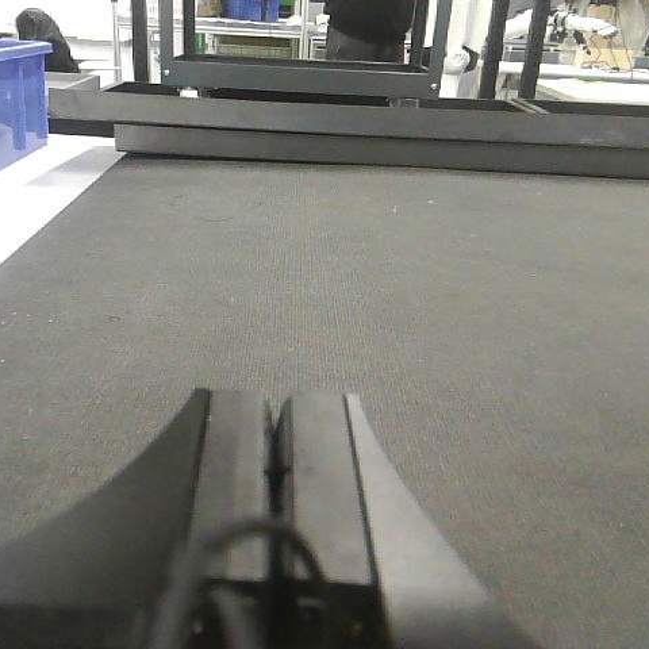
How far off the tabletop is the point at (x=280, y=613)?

Approximately 0.151 metres

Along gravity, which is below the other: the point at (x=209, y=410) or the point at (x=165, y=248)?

The point at (x=165, y=248)

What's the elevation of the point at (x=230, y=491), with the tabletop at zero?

Approximately 0.157 metres

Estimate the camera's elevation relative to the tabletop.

Approximately 0.215 metres

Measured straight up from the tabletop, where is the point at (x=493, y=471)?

Approximately 0.000 metres

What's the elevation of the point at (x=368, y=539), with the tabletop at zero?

Approximately 0.157 metres

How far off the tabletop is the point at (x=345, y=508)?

Approximately 0.156 metres

